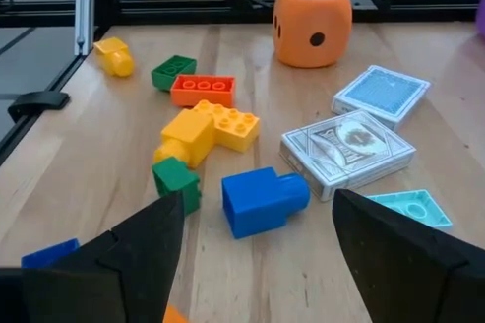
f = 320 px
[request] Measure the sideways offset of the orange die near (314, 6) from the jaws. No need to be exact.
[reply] 85 millimetres to the right
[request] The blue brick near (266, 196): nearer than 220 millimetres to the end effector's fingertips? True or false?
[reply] true
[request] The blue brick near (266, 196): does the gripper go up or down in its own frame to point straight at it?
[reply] down
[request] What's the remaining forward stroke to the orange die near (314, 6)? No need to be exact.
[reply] about 288 millimetres
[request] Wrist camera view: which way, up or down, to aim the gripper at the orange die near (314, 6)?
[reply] up
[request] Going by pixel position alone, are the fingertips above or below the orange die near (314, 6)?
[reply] below
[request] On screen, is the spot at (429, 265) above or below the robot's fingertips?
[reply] below
